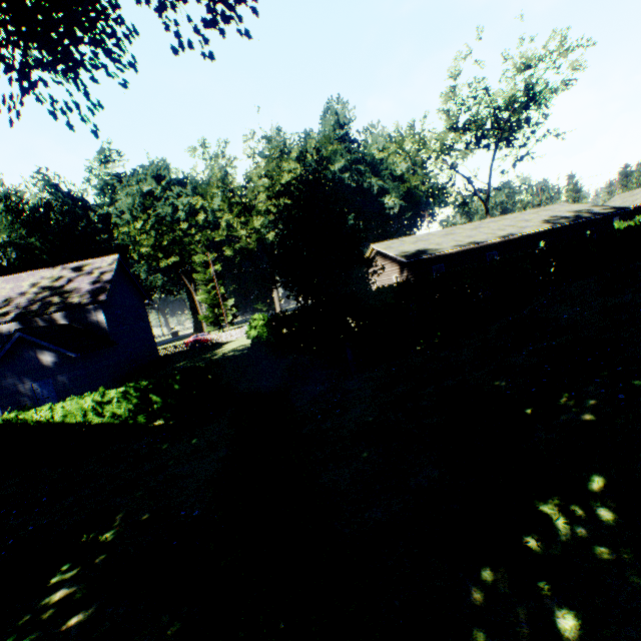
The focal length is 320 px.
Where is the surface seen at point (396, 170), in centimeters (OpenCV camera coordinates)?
(1622, -3212, 6875)

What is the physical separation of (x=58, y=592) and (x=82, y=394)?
1964 centimetres

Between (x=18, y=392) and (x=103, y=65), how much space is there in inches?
858

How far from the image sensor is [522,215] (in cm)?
3116

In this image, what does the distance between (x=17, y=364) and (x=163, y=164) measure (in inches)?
2107

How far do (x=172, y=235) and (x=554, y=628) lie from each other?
6725 cm

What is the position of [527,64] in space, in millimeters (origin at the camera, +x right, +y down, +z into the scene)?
(20267, -25076, 31406)

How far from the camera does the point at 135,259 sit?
67.7 m

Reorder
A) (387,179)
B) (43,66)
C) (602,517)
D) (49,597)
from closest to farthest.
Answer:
(602,517) → (49,597) → (43,66) → (387,179)

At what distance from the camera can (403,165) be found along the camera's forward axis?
67.1 m

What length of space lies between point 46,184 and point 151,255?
69.8 feet

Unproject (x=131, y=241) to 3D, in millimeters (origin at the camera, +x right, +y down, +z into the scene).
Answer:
(-38584, -16068, 65500)

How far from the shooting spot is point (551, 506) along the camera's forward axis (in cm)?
454

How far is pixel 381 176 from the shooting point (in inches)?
2717

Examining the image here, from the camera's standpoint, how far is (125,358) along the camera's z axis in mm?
27547

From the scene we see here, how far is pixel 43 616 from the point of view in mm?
4852

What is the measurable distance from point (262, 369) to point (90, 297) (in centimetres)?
2273

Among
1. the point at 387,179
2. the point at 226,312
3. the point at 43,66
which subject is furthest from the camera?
the point at 387,179

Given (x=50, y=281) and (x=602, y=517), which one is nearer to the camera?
(x=602, y=517)

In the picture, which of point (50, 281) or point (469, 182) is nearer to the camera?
point (50, 281)

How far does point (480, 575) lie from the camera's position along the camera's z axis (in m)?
3.88

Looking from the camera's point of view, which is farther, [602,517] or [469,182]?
[469,182]

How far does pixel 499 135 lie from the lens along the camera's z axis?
38.4 metres
